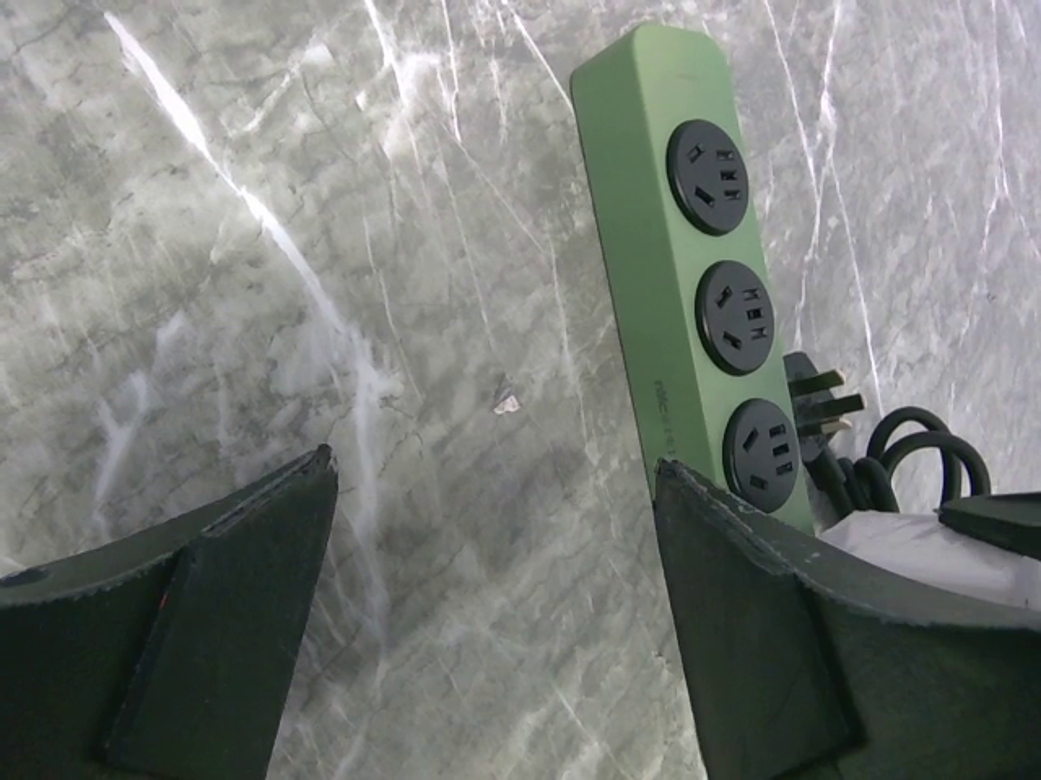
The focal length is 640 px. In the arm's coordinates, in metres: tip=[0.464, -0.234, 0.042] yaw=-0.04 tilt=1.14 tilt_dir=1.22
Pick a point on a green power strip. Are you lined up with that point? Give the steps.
Green power strip: pixel (659, 130)
Going straight down, the gripper lands at: (441, 472)
Error right in the picture ≈ 0.054 m
Error up in the picture ≈ 0.103 m
Picture right, in the arm's axes = (cos(yaw), sin(yaw)) = (cos(-0.04), sin(-0.04)) = (0.999, -0.040)
Picture up, in the arm's axes = (-sin(yaw), cos(yaw)) = (0.040, 0.999)
Move = error right · picture right + error up · picture up = 0.054 · (0.999, -0.040) + 0.103 · (0.040, 0.999) = (0.058, 0.101) m
Target = tip + move = (0.464, -0.234) + (0.058, 0.101) = (0.522, -0.133) m
Distance to move = √(0.058² + 0.101²) = 0.116 m
Lined up (within 0.02 m)? 0.116 ≥ 0.02, so no
